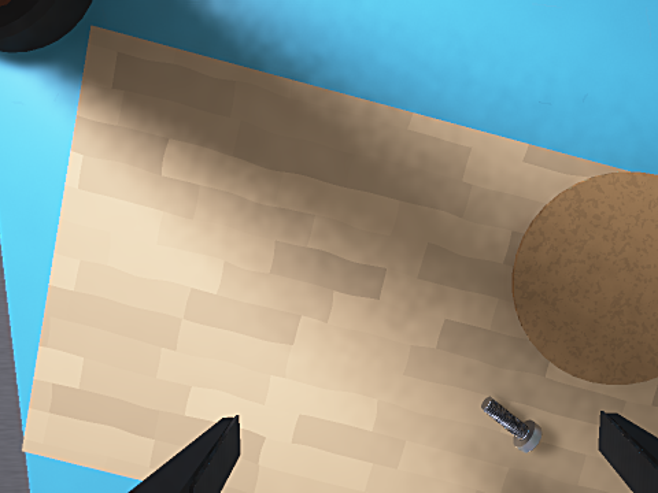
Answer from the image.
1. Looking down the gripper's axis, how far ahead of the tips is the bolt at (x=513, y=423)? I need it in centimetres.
About 8.6 cm along the axis.
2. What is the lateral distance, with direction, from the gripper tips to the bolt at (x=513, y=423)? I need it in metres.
Roughly 0.052 m to the right for the bolt at (x=513, y=423).
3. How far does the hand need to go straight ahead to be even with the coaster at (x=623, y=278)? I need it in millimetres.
90 mm ahead.
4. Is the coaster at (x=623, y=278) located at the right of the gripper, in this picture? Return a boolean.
true
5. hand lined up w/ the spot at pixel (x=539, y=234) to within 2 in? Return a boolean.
false
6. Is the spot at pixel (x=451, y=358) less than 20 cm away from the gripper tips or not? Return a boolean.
true
